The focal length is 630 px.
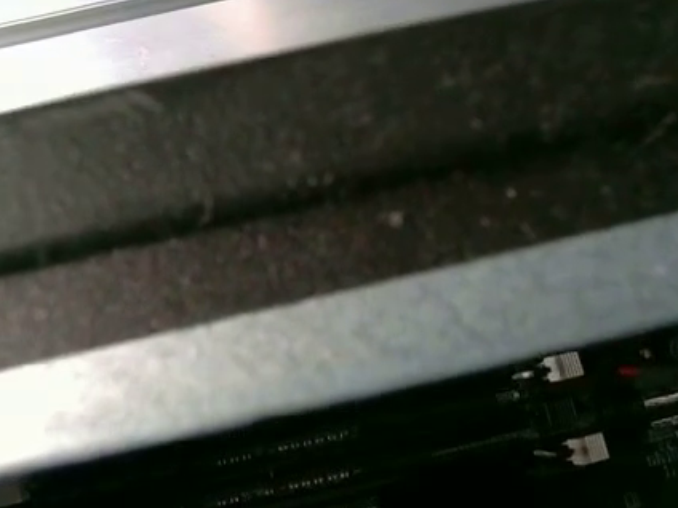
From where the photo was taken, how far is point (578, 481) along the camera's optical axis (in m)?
0.169

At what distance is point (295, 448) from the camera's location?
170mm

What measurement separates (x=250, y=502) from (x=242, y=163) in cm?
15.3

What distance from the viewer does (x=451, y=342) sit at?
0.103 feet

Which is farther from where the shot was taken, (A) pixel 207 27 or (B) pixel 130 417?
(A) pixel 207 27

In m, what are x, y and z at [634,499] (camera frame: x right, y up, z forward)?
(0.078, -0.065, 0.169)

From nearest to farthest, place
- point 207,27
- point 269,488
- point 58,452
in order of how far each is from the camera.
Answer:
point 58,452 → point 269,488 → point 207,27

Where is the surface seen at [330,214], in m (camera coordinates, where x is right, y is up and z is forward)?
(0.000, 0.002, 0.033)

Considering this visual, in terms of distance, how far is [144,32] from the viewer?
225 millimetres

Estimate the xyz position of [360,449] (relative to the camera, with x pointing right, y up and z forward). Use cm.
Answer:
(0.6, -5.3, 17.0)

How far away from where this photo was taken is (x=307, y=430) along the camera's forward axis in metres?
0.172

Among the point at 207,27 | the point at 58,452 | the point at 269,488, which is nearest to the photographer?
the point at 58,452

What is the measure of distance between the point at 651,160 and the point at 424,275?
0.044 ft

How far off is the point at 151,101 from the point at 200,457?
15.3cm

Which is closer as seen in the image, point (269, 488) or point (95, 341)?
point (95, 341)

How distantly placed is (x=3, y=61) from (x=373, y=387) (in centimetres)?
24.0

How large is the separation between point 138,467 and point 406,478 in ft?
0.235

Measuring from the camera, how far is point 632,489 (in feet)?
0.555

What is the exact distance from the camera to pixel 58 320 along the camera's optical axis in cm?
3.2

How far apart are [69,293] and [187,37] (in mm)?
212

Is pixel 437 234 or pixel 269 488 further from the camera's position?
pixel 269 488

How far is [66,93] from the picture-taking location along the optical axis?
22.0 centimetres

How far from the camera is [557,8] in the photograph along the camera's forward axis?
3.3 centimetres
